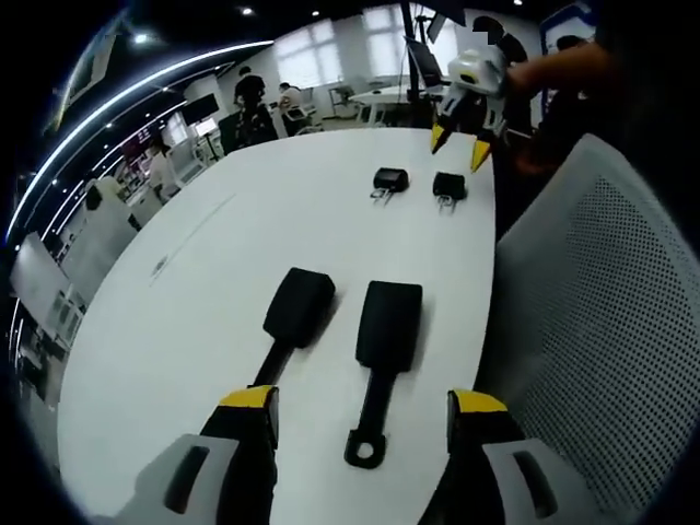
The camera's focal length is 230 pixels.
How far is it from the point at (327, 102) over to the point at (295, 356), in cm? About 476 centimeters.
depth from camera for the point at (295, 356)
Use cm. About 21 centimeters.
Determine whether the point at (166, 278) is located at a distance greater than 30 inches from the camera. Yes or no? No.
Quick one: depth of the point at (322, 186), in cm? About 40 centimeters.
